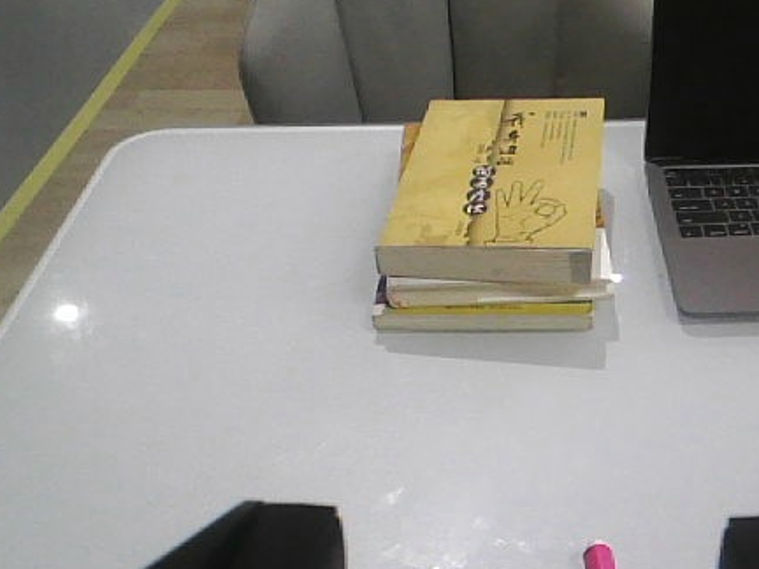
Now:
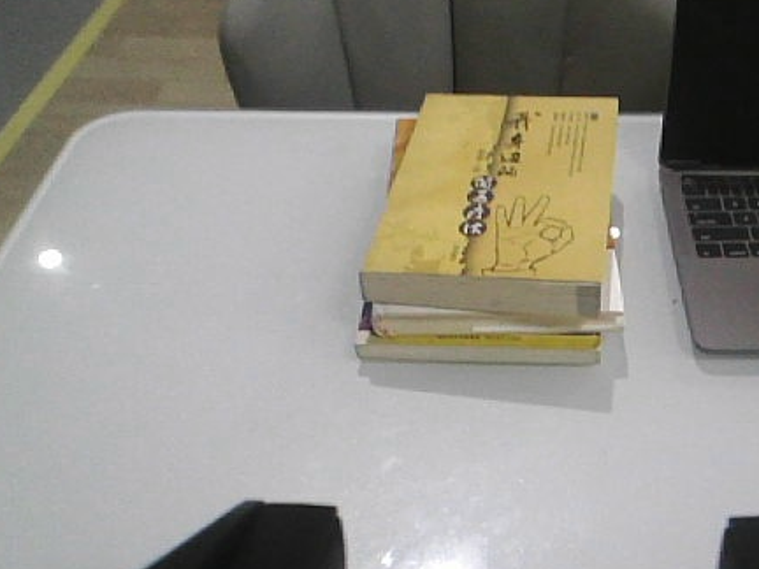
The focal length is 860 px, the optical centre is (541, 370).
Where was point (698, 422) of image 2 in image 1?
[683, 375]
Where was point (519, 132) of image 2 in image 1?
[515, 129]
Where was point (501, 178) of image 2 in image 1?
[500, 167]
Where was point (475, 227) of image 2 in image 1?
[477, 207]
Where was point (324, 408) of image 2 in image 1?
[344, 370]
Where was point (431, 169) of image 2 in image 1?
[436, 161]
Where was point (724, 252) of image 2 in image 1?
[705, 232]
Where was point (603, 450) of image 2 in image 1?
[597, 400]
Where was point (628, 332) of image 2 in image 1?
[618, 301]
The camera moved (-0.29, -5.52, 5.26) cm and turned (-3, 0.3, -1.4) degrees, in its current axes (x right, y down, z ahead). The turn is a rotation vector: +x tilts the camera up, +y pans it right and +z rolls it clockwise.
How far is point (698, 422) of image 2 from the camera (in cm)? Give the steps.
Same point in image 1: (683, 375)
Lens distortion: small
Corrected for the turn = (683, 375) rotated by (3, -0.3, 1.4) degrees = (679, 333)
Parallax in y = 333 - 422 = -89 px
Pixels from centre = 333 - 370 = -37 px
Depth = (focal length × move down - pixels from centre × move ahead) / parallax = (860 × (-5.52) - (-37) × 5.26) / (-89) = (-4747.2 - (-194.62)) / (-89) = -4552.58 / (-89) = 51.2 cm
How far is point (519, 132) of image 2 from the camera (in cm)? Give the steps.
Same point in image 1: (515, 129)
Lens distortion: small
Corrected for the turn = (515, 129) rotated by (3, -0.3, 1.4) degrees = (517, 79)
Parallax in y = 79 - 132 = -53 px
Pixels from centre = 79 - 370 = -291 px
Depth = (focal length × move down - pixels from centre × move ahead) / parallax = (860 × (-5.52) - (-291) × 5.26) / (-53) = (-4747.2 - (-1530.66)) / (-53) = -3216.54 / (-53) = 60.7 cm
